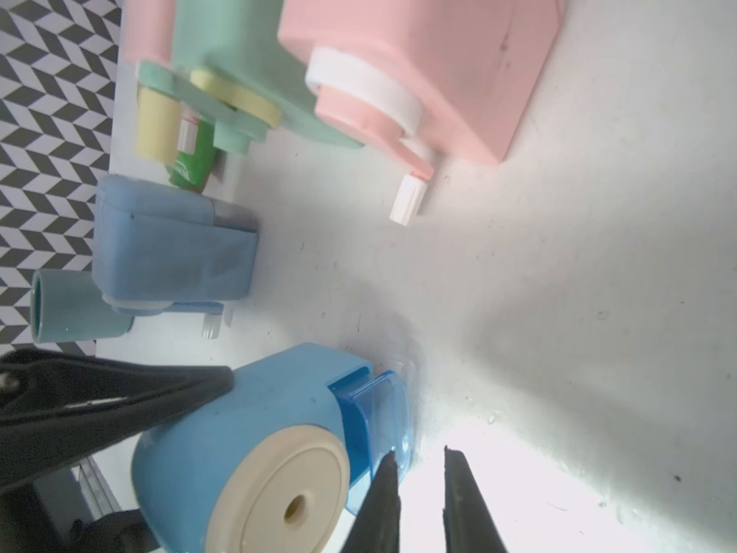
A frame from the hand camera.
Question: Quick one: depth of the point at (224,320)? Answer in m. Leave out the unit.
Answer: 0.259

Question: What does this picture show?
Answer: It shows a close view of pink, green and blue plastic devices on a pale surface, with black gripper parts in the foreground.

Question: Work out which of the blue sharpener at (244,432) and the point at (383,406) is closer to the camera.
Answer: blue sharpener

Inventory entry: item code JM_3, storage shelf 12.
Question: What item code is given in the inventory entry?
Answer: The item code is JM_3.

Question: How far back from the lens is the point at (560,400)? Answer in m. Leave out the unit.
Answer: 0.108

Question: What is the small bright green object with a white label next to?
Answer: The pastel green device

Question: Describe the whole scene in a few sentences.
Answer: Several pastel plastic devices that look like crank pencil sharpeners sit on a pale, speckled surface. Black gripper parts reach in from the lower left and the bottom edge, close to a blue device with a cream disc. A black, white and grey geometric pattern shows along the left side.

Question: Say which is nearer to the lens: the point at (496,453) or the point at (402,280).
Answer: point at (496,453)

